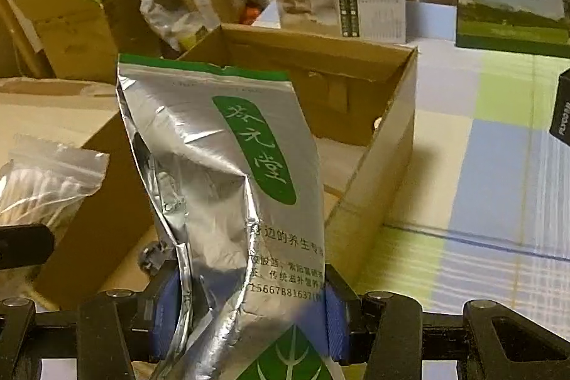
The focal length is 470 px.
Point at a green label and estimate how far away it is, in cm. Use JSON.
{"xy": [254, 136], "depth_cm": 12.6}
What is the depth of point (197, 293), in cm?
11.2
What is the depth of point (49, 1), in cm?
110.5
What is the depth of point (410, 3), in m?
0.701
